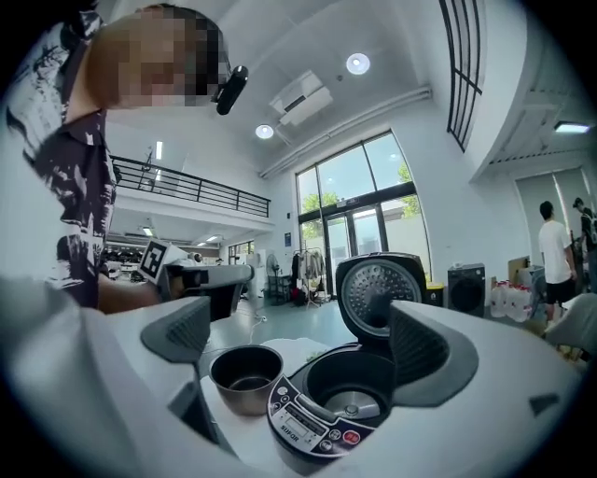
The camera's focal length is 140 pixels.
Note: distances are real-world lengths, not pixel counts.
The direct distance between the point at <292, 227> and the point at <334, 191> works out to 1.7 m.
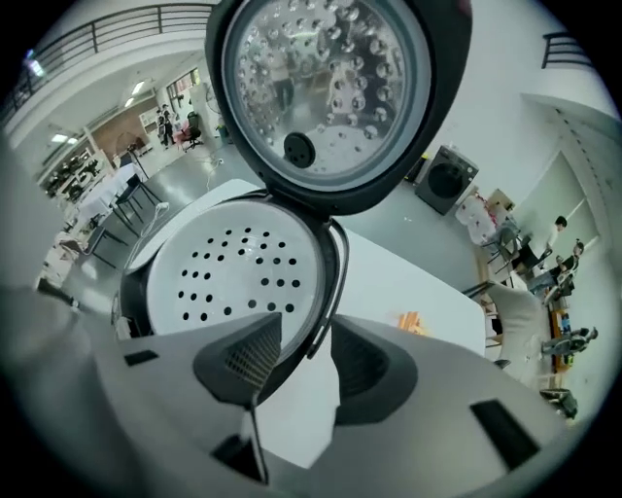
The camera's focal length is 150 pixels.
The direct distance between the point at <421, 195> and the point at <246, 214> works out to 2.5 m.
